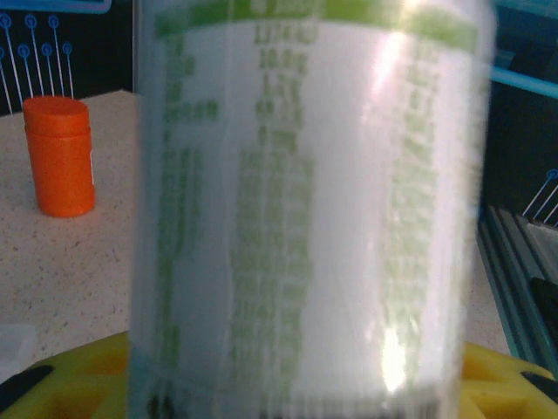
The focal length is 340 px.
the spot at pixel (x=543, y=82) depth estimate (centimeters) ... 50.9
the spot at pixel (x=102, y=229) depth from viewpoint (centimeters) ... 34.2
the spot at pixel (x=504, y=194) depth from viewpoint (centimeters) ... 59.6
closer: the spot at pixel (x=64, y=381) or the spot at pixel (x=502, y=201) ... spot at pixel (x=64, y=381)
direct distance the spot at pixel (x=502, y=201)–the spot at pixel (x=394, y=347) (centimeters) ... 67.9
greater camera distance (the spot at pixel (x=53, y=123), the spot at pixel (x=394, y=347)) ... spot at pixel (x=53, y=123)
